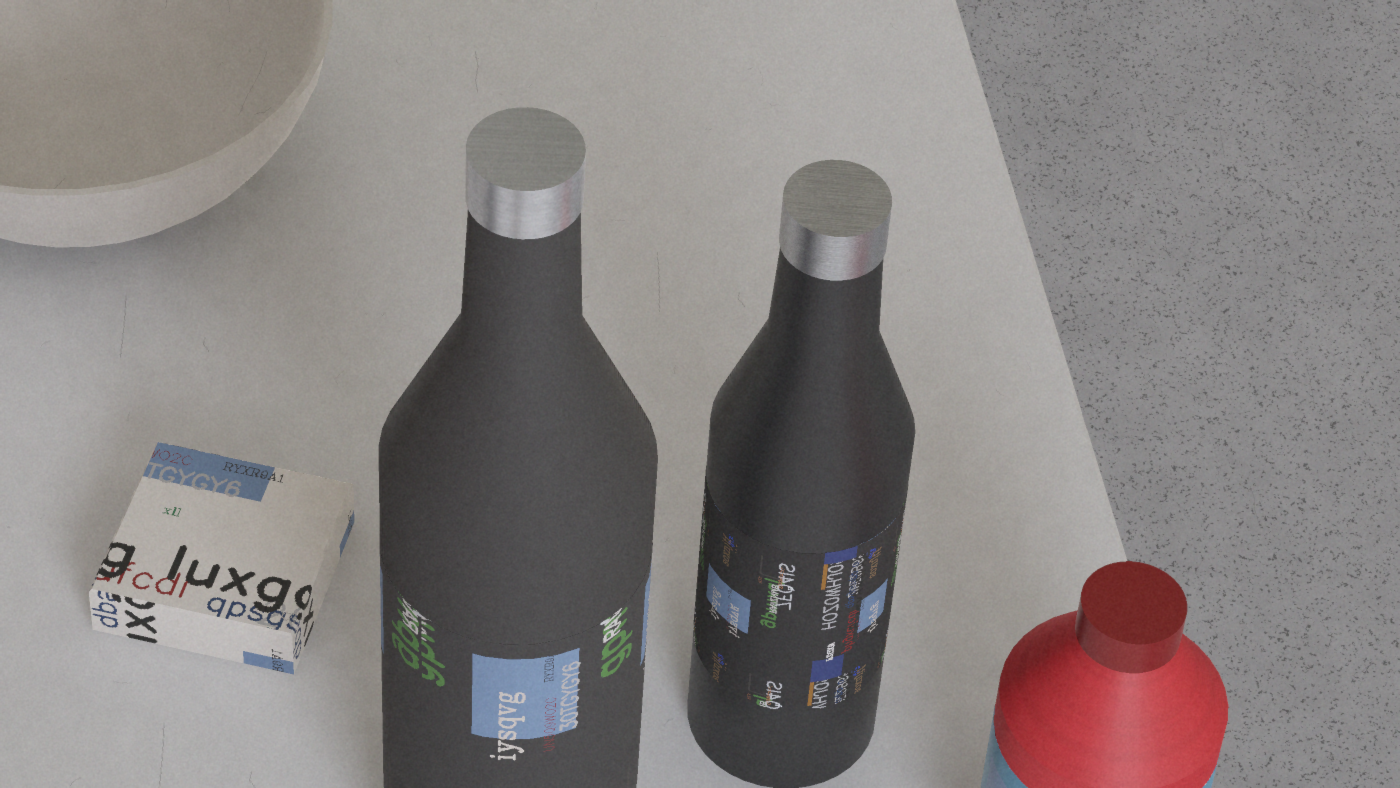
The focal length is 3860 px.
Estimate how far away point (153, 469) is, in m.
1.254
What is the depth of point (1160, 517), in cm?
252.9
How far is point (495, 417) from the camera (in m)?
1.006
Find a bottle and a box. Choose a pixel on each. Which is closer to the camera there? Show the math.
Bottle: at (516, 504), depth ≈ 101.6 cm
Box: at (223, 557), depth ≈ 123.1 cm
Depths: 101.6 < 123.1
Closer to the camera: bottle
